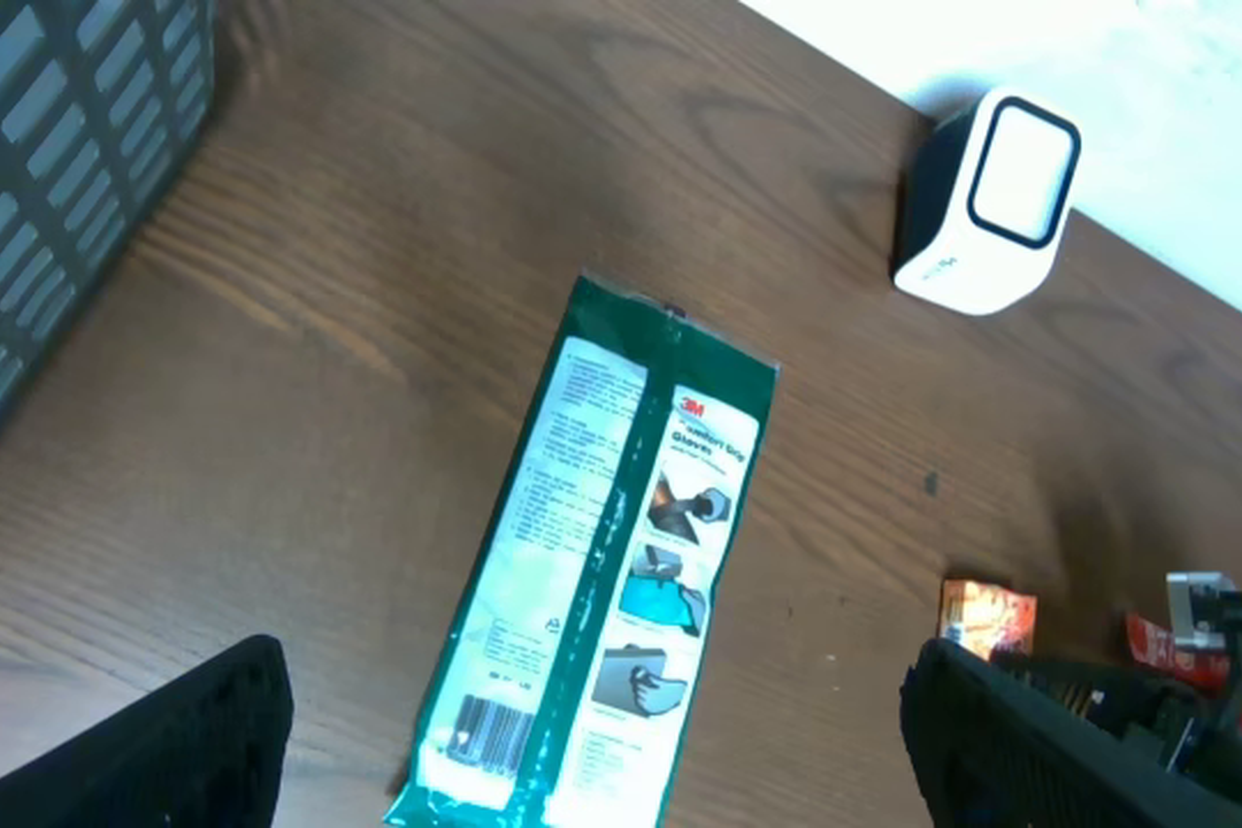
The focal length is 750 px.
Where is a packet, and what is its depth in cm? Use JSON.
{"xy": [553, 721], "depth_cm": 37.1}
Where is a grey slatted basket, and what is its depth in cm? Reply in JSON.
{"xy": [31, 100], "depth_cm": 20.8}
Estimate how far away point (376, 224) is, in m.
0.409
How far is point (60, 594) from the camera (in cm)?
32.7
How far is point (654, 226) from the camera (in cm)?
46.6
